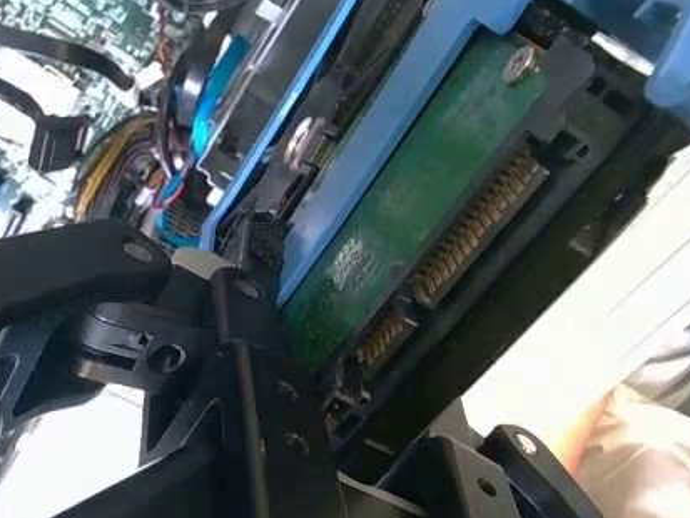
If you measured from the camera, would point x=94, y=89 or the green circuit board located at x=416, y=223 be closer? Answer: It looks like the green circuit board located at x=416, y=223 is nearer.
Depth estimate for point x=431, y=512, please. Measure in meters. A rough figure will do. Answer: It's 0.09 meters away.
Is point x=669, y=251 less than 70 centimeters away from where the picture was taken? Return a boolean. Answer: true
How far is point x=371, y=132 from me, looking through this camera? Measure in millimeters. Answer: 130 millimeters from the camera.
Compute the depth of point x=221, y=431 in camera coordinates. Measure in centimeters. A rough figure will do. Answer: I'd estimate 8 centimeters.
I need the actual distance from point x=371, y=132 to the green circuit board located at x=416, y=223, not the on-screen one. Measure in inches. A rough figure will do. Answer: Close to 1 inch.
